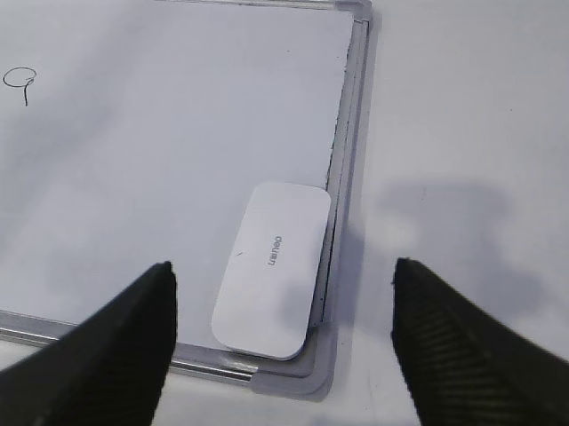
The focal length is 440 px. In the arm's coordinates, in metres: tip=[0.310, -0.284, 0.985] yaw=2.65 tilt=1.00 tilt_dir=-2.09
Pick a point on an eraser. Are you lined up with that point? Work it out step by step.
Eraser: pixel (271, 269)
Spot straight below the gripper: (268, 402)
Gap right in the image ≈ 0.002 m
Gap up in the image ≈ 0.086 m
Image right, in the arm's axes = (cos(yaw), sin(yaw)) = (cos(2.65), sin(2.65)) = (-0.882, 0.472)
Image up, in the arm's axes = (-sin(yaw), cos(yaw)) = (-0.472, -0.882)
Move = gap right · image right + gap up · image up = 0.002 · (-0.882, 0.472) + 0.086 · (-0.472, -0.882) = (-0.042, -0.075) m
Goal = tip + move = (0.310, -0.284) + (-0.042, -0.075) = (0.268, -0.359) m
Length of the move = √((-0.042)² + (-0.075)²) = 0.086 m
Lined up (within 0.02 m)? 0.086 ≥ 0.02, so no
